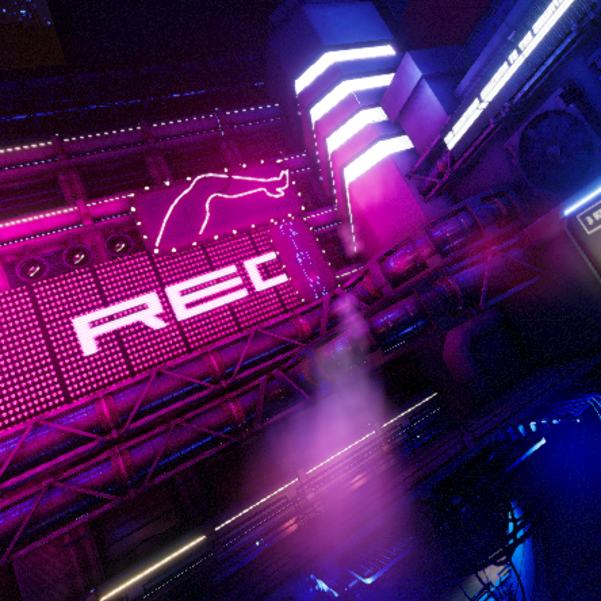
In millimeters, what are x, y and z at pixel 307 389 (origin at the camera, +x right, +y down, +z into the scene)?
(481, 4181, 21161)

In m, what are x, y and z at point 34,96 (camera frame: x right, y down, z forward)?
(-19.84, -15.52, 34.37)

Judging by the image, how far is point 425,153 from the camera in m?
23.7

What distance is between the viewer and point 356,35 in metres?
28.9

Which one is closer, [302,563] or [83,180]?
[302,563]

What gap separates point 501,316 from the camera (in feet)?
70.3

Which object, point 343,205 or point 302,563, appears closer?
point 302,563

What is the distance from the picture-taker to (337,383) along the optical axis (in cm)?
1787

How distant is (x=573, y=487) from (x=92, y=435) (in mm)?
21841

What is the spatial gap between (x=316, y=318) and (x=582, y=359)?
43.7 feet

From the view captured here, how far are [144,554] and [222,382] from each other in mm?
8554

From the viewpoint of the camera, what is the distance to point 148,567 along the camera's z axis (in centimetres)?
2129

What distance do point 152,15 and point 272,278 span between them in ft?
158

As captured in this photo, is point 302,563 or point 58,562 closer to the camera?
point 302,563

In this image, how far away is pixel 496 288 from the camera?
58.7ft

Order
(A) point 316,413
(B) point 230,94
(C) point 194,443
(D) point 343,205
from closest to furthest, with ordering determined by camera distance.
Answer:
(C) point 194,443, (A) point 316,413, (D) point 343,205, (B) point 230,94

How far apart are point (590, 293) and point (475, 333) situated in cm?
558

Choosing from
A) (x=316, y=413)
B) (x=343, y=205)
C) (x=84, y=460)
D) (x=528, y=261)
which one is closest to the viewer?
(x=528, y=261)

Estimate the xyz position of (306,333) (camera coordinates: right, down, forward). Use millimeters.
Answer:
(468, 1765, 24216)

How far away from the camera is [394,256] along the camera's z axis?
20.6m

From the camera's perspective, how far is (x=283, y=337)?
23571mm

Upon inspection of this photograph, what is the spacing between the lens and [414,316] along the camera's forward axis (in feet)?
53.9

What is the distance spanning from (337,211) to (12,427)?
21095mm
